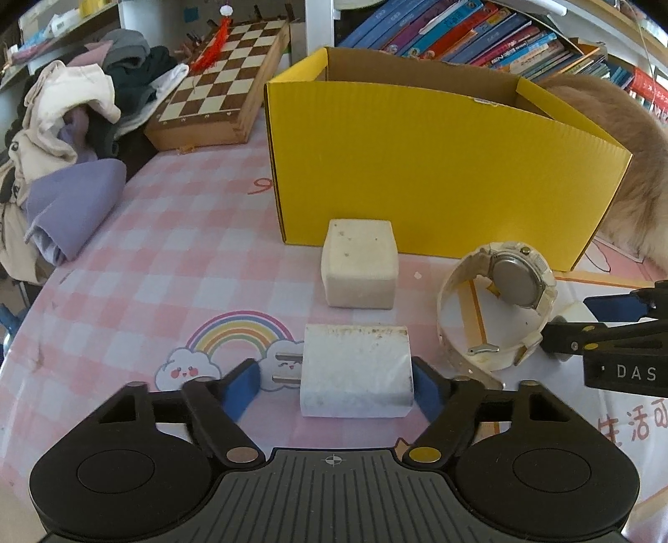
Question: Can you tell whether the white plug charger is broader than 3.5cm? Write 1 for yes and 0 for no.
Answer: 1

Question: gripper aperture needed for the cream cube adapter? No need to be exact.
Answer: 5cm.

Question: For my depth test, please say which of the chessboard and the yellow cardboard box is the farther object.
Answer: The chessboard.

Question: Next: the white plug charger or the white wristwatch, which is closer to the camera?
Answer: The white plug charger.

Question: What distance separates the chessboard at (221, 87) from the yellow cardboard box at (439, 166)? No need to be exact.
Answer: 33cm.

